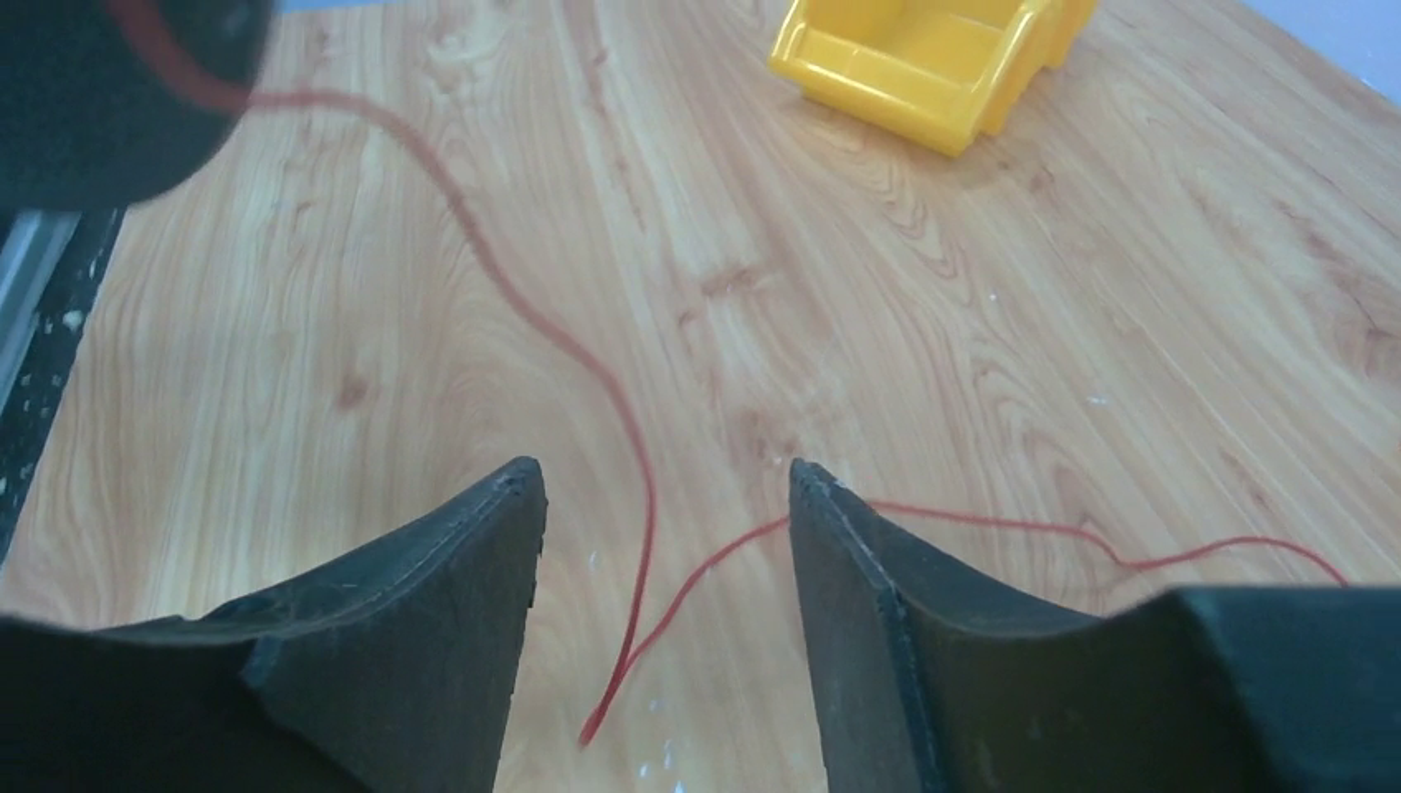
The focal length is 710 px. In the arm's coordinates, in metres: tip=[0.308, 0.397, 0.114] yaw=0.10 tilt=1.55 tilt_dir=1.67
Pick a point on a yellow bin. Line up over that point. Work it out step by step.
Yellow bin: pixel (921, 91)
Going straight down, the gripper lands at: (669, 644)
Error right in the image ≈ 0.119 m
Error up in the image ≈ 0.256 m
Image right, in the arm's axes = (cos(yaw), sin(yaw)) = (cos(0.10), sin(0.10)) = (0.995, 0.100)
Image up, in the arm's axes = (-sin(yaw), cos(yaw)) = (-0.100, 0.995)
Move = error right × image right + error up × image up = 0.119 × (0.995, 0.100) + 0.256 × (-0.100, 0.995) = (0.093, 0.267) m
Target = tip + move = (0.308, 0.397) + (0.093, 0.267) = (0.401, 0.664) m
Distance to move = √(0.093² + 0.267²) = 0.283 m
Already lined up (within 0.02 m)? 0.283 ≥ 0.02, so no
